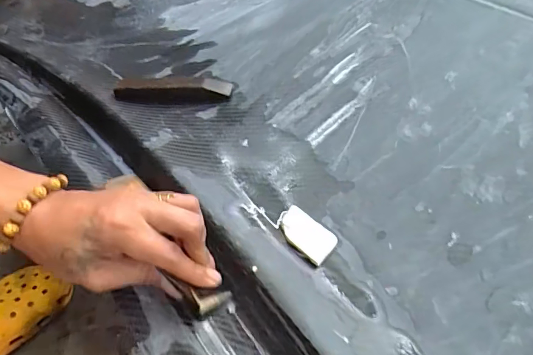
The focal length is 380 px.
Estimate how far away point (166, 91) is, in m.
0.425
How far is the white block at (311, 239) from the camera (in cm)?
31.0
